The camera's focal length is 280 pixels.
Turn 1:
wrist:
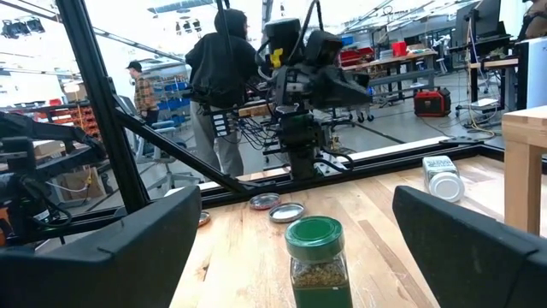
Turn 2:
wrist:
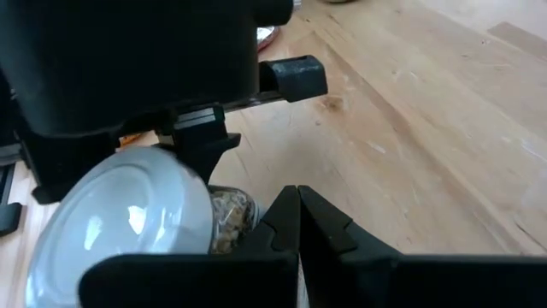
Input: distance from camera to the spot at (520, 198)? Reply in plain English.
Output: Somewhere near 0.14 meters.
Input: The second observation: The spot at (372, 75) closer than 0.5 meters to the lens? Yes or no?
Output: Yes
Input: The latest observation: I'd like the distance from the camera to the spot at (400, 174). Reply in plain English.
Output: The spot at (400, 174) sits about 0.16 meters away.
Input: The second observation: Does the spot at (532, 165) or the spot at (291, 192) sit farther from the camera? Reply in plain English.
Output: the spot at (532, 165)
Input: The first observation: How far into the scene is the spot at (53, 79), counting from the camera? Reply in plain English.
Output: It's 4.20 meters away.
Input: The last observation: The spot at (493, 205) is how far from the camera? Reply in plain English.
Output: About 0.14 meters.
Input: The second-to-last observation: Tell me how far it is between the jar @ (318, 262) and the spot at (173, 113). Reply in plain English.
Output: approx 4.61 meters
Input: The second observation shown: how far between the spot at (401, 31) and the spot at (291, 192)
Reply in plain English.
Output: That's roughly 0.19 meters.
